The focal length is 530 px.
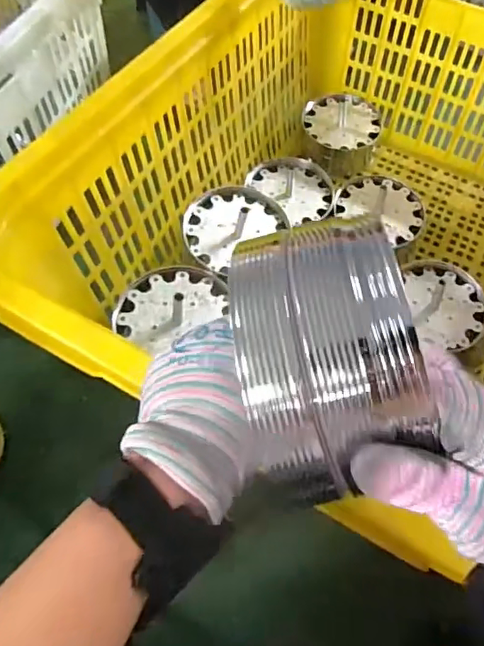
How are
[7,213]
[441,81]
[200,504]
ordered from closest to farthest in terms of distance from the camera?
1. [200,504]
2. [7,213]
3. [441,81]

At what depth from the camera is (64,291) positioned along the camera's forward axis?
2.146ft

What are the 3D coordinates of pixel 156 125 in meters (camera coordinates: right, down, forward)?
(-0.109, -0.259, 0.654)

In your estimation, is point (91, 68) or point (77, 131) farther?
point (91, 68)

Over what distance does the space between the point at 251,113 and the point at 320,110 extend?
0.21 m

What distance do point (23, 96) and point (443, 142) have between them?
0.79 m

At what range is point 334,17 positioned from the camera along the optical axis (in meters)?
0.89

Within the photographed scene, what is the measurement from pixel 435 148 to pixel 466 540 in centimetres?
95.8

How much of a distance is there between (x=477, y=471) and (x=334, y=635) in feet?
1.67

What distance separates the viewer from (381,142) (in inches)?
41.47

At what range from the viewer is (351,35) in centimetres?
92.3

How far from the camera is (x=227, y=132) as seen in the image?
2.720ft

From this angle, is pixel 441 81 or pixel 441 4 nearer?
pixel 441 4

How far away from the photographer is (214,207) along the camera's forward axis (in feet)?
2.63

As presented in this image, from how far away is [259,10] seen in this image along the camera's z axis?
0.72m

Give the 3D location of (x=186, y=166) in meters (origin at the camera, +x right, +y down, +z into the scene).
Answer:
(-0.081, -0.240, 0.768)

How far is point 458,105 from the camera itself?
922 millimetres

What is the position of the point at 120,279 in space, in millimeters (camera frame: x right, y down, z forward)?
(-163, -72, 752)

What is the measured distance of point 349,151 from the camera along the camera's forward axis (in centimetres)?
100.0

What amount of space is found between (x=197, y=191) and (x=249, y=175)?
143 millimetres

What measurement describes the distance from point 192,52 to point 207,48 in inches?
1.48

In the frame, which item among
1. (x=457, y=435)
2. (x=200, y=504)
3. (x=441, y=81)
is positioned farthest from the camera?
(x=441, y=81)
